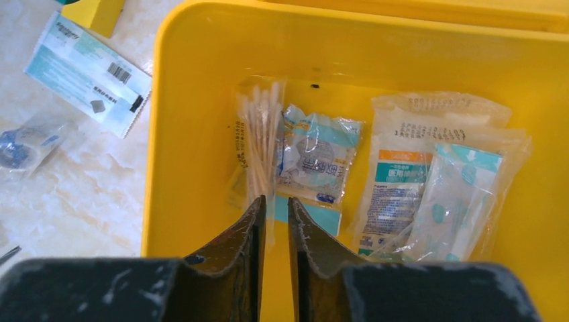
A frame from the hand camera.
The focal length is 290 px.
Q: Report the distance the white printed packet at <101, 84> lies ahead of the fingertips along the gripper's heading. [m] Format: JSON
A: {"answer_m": 0.130}
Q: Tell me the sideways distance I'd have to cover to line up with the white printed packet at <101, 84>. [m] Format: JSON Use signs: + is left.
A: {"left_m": 0.152}
